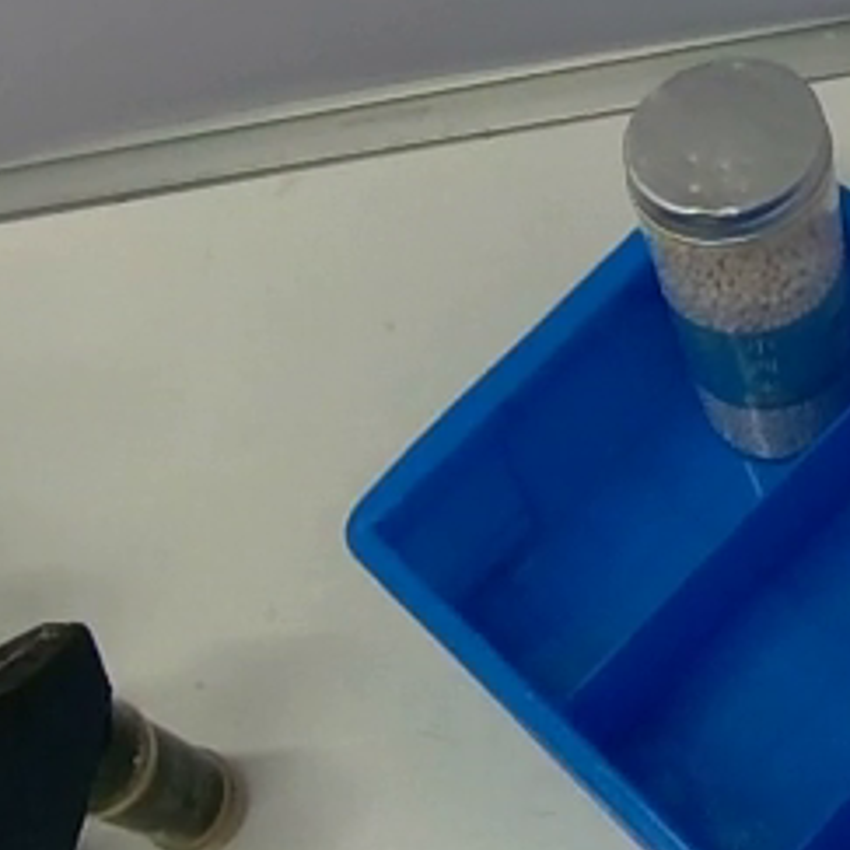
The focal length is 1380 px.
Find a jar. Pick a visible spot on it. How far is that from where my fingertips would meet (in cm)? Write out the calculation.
Where the fingertips would meet: at (505, 653), depth ≈ 14.9 cm
Jar: at (732, 159), depth ≈ 38.3 cm
Forward = object depth - fingertip depth = 38.3 - 14.9 = 23.4 cm
Right of the fingertips ≈ 6.3 cm
Down from the fingertips ≈ -10.4 cm
Straight-line distance = √(forward² + right² + down²) = √(23.4² + 6.3² + (-10.4)²) = 26.4 cm
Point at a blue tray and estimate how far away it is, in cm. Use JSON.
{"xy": [708, 624], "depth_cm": 46.5}
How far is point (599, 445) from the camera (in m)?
0.507
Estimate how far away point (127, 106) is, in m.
0.666
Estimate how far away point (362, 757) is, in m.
0.501
